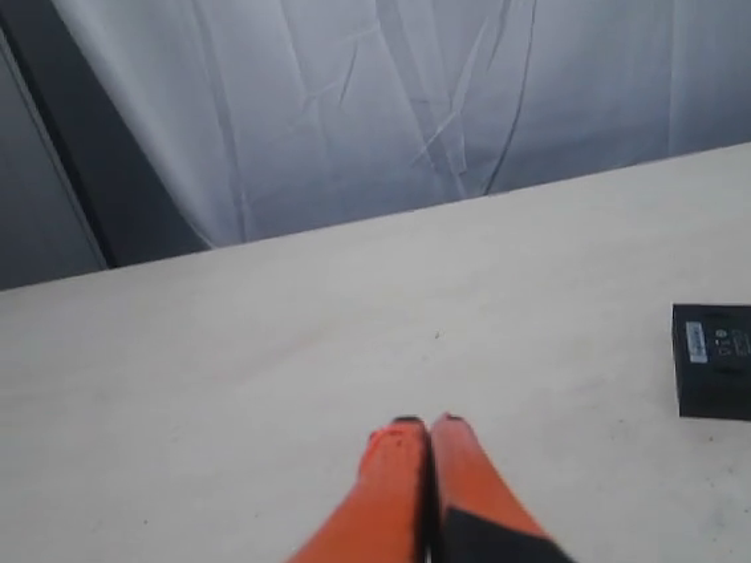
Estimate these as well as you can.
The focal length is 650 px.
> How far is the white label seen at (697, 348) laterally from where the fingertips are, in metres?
Right: 0.165 m
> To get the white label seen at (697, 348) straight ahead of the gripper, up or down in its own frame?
Down
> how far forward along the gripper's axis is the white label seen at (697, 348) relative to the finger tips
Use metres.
0.261 m
